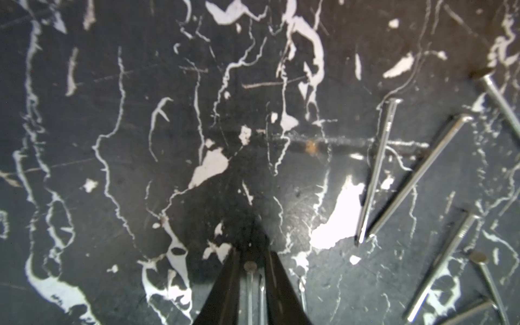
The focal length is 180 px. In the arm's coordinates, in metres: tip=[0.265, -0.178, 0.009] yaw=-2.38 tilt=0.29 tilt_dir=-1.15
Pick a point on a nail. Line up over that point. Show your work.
Nail: pixel (394, 102)
Where the gripper would land: (254, 258)
Offset right in the picture ≈ 0.068 m
Offset up in the picture ≈ 0.075 m
Picture right, in the arm's axes = (cos(yaw), sin(yaw)) = (cos(-2.38), sin(-2.38)) = (-0.724, -0.690)
Picture up, in the arm's axes = (-sin(yaw), cos(yaw)) = (0.690, -0.724)
Move = offset right × picture right + offset up × picture up = 0.068 × (-0.724, -0.690) + 0.075 × (0.690, -0.724) = (0.003, -0.101) m
Target = tip + move = (0.265, -0.178) + (0.003, -0.101) = (0.268, -0.279) m
Length of the move = √(0.003² + (-0.101)²) = 0.101 m
Lined up already (within 0.02 m)? 0.101 ≥ 0.02, so no
